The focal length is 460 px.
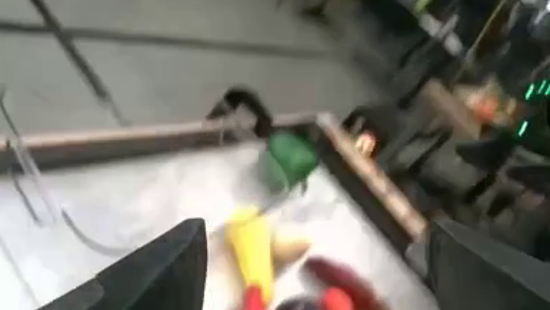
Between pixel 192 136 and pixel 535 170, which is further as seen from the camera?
pixel 192 136

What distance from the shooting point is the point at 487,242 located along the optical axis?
0.293 ft

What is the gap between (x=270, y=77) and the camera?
3.094m

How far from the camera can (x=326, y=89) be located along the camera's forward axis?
3577 millimetres

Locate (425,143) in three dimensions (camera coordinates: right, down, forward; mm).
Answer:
(866, -66, 2679)

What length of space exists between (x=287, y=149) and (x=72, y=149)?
0.291 m

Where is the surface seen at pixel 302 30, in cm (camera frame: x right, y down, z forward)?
(24.1, -111.1, 416.0)

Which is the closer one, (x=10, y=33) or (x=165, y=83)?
(x=10, y=33)

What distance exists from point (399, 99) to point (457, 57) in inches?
27.01

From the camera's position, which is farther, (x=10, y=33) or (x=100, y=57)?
(x=100, y=57)

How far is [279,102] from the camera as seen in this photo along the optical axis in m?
2.914

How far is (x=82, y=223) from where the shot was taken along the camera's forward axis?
440 millimetres

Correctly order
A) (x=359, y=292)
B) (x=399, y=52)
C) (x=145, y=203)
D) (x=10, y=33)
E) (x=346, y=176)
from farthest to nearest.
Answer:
(x=399, y=52) → (x=10, y=33) → (x=346, y=176) → (x=359, y=292) → (x=145, y=203)

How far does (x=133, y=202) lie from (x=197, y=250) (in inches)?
16.88

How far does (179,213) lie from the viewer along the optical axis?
0.528 meters

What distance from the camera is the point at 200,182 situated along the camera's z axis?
590mm

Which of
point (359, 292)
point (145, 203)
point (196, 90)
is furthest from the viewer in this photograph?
point (196, 90)

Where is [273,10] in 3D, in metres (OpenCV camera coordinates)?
(-0.014, -1.261, 4.064)

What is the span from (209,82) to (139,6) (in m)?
0.620

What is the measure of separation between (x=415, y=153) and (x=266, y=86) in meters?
1.012

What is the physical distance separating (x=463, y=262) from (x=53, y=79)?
196.2cm

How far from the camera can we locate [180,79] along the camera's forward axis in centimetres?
238.8

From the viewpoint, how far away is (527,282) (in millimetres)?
71
